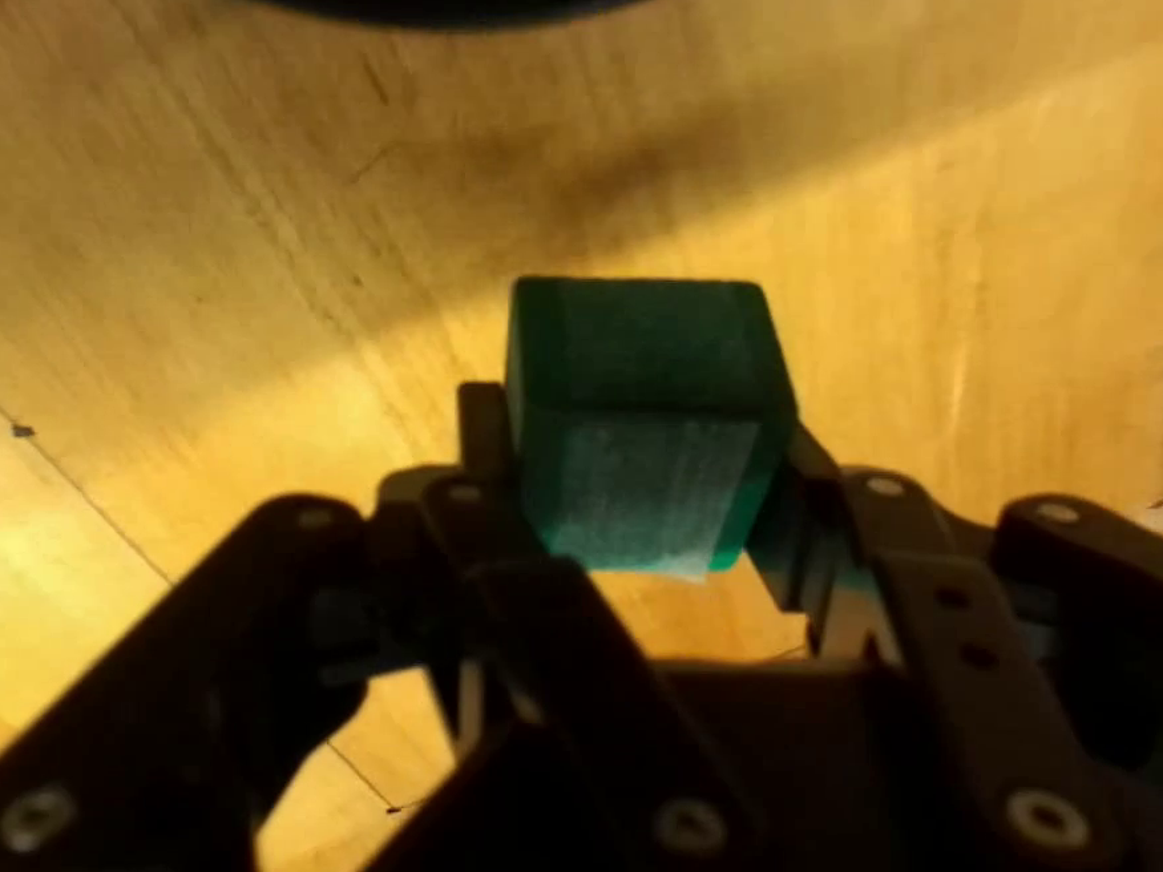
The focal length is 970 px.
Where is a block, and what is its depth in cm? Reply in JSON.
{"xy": [651, 354], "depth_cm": 14.2}
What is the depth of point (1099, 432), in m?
0.328
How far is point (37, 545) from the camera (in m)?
0.278
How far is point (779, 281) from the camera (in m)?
0.267
